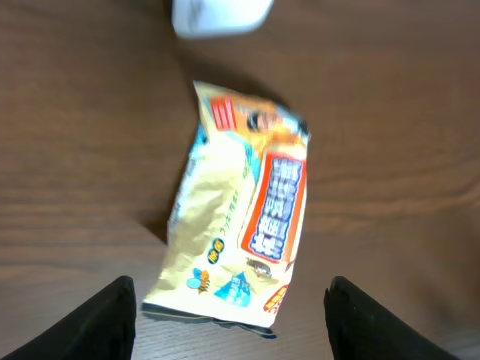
Find the left/right offset of the snack packet near (240, 201) relative to the tips of the gripper. Answer: I'd say 1.0 cm right.
Along the tool's pointing axis, how far past the tip is the snack packet near (240, 201)? Answer: 15.3 cm ahead.
